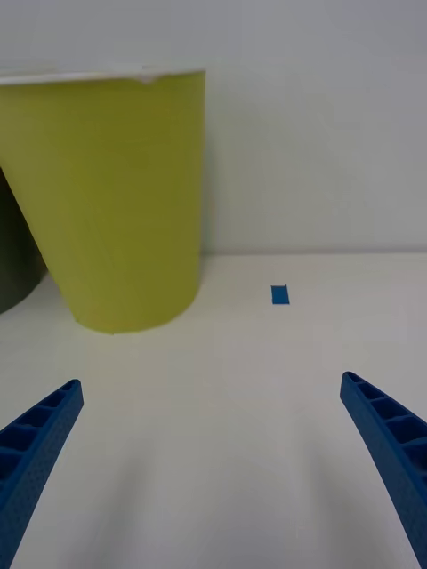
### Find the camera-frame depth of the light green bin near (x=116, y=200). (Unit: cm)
The depth is 27 centimeters.

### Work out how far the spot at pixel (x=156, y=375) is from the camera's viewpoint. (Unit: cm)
The camera is 31 centimeters from the spot at pixel (x=156, y=375).

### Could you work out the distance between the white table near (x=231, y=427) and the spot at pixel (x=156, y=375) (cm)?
I get 8 centimeters.

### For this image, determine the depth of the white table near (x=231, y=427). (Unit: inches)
Maybe 10 inches.

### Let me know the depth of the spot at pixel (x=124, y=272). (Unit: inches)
About 13 inches.

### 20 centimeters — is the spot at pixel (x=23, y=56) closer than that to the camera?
No

